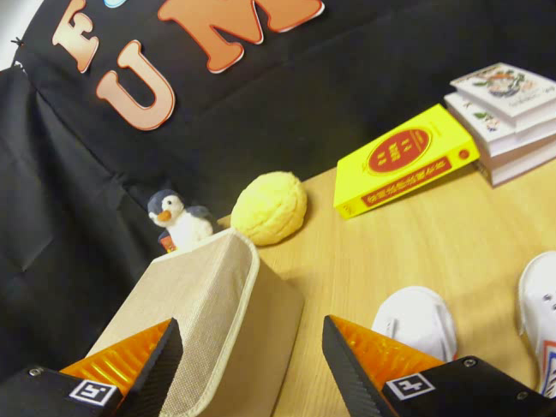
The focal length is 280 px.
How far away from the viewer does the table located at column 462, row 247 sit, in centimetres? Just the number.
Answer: 29.2
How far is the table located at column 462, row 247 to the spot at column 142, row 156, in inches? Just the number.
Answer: 39.0
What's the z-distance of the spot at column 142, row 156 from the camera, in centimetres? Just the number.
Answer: 91.9
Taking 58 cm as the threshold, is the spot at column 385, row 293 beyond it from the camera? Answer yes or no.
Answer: No
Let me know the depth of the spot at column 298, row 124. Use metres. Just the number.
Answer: 0.707
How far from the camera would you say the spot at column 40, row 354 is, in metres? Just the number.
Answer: 0.540
